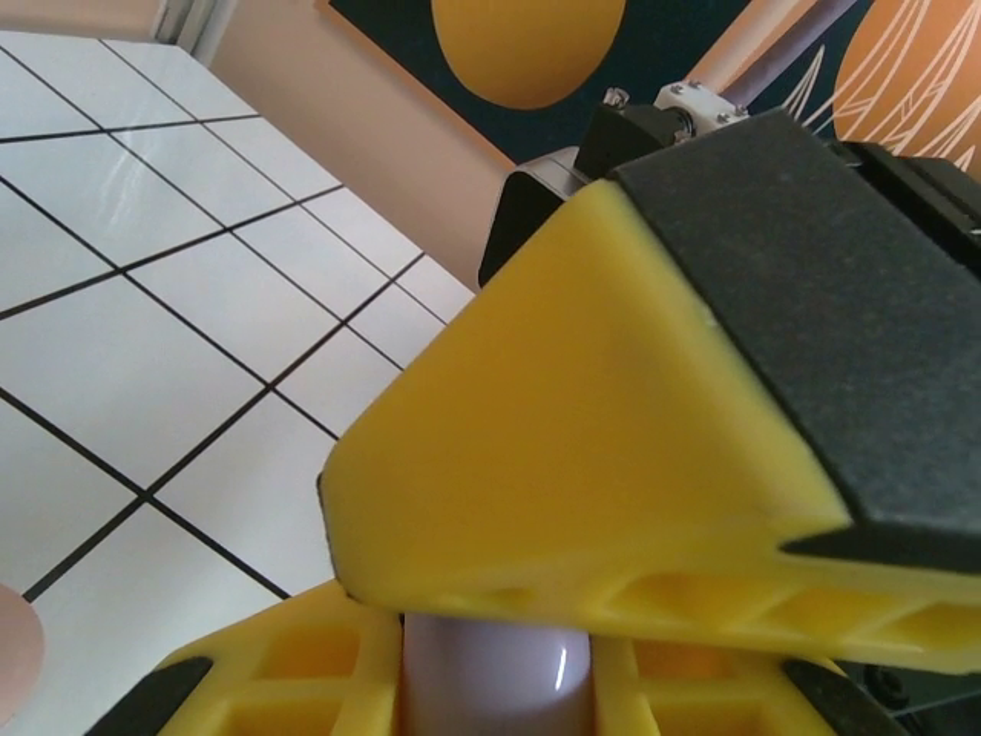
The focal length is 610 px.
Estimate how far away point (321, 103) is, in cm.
61.5
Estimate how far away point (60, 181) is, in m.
0.341
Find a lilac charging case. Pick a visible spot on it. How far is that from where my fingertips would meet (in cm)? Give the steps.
Where the fingertips would meet: pixel (496, 592), depth ≈ 9.4 cm
Lilac charging case: pixel (491, 675), depth ≈ 6.3 cm
Forward = object depth - fingertip depth = 6.3 - 9.4 = -3.1 cm
Right of the fingertips ≈ -0.1 cm
Down from the fingertips ≈ -0.2 cm
Total distance = sqrt(forward^2 + right^2 + down^2) = sqrt((-3.1)^2 + (-0.1)^2 + (-0.2)^2) = 3.1 cm
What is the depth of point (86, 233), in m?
0.327
